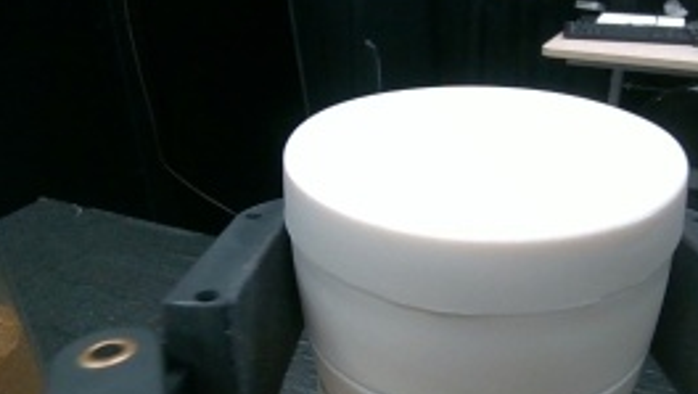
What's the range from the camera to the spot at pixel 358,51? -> 166.4 centimetres
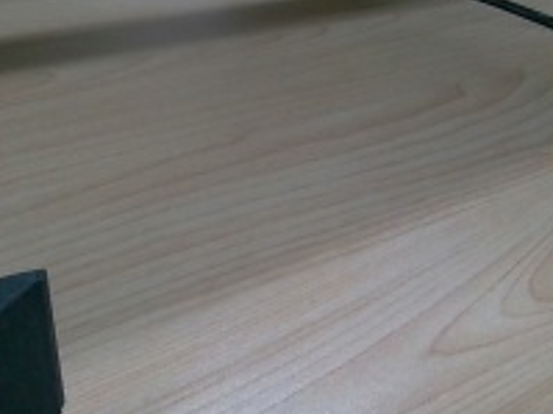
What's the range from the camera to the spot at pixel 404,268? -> 27.6 centimetres
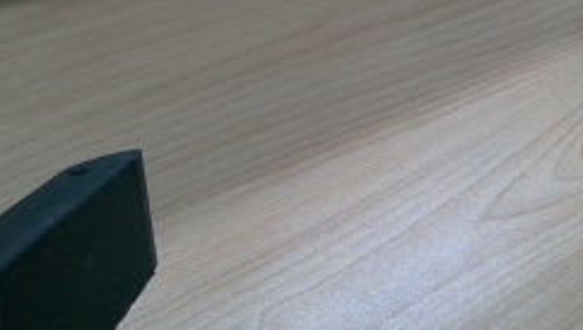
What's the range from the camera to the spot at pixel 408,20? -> 34.2 centimetres
